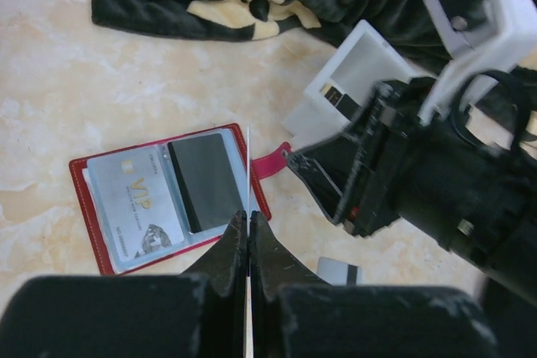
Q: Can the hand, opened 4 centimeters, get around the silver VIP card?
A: nope
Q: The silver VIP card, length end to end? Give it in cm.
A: 9.0
